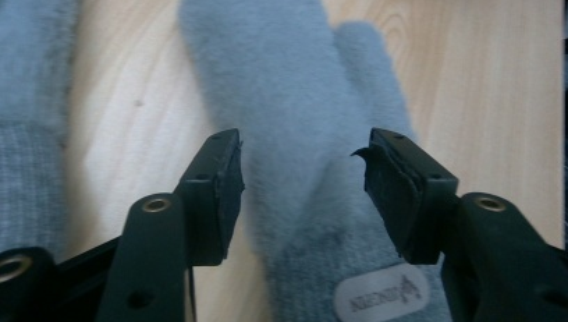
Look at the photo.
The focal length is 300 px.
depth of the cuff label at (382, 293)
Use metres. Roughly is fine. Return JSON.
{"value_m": 0.13}
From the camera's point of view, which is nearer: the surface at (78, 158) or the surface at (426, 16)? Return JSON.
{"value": "surface at (78, 158)"}
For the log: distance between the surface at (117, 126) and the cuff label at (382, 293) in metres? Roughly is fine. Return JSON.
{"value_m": 0.15}
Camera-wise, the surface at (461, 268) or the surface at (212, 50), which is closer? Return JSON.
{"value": "surface at (461, 268)"}
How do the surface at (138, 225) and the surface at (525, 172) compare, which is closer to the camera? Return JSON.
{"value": "surface at (138, 225)"}
